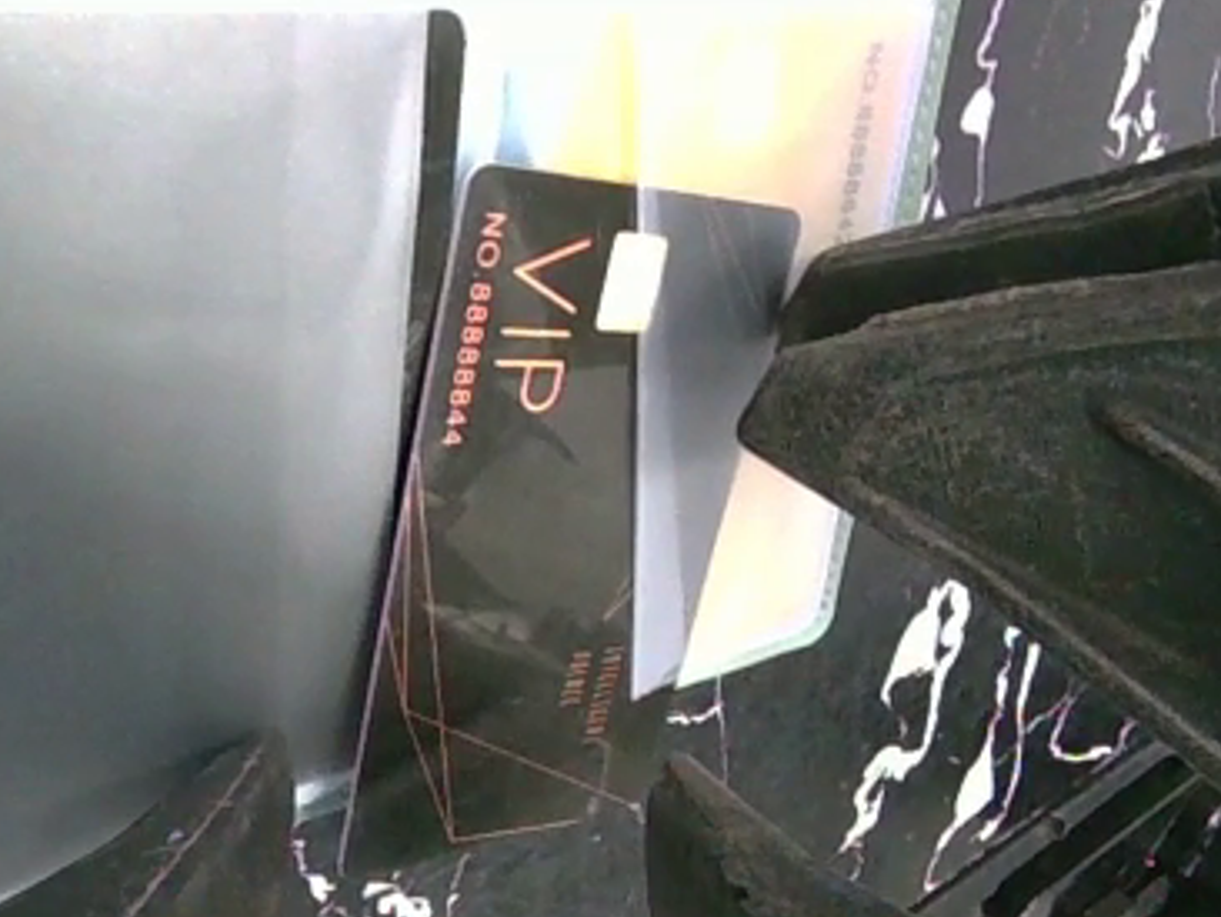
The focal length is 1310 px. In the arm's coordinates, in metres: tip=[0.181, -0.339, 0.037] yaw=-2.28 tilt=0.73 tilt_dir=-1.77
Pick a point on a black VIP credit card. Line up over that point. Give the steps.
Black VIP credit card: pixel (512, 731)
Spot straight below the gripper: (397, 724)
Error right in the image ≈ 0.017 m
Error up in the image ≈ -0.008 m
Image right, in the arm's axes = (cos(yaw), sin(yaw)) = (cos(-2.28), sin(-2.28)) = (-0.651, -0.759)
Image up, in the arm's axes = (-sin(yaw), cos(yaw)) = (0.759, -0.651)
Move = error right × image right + error up × image up = 0.017 × (-0.651, -0.759) + (-0.008) × (0.759, -0.651) = (-0.017, -0.008) m
Goal = tip + move = (0.181, -0.339) + (-0.017, -0.008) = (0.164, -0.347) m
Distance to move = √((-0.017)² + (-0.008)²) = 0.019 m
Already lined up (within 0.02 m)? 0.019 < 0.02, so yes
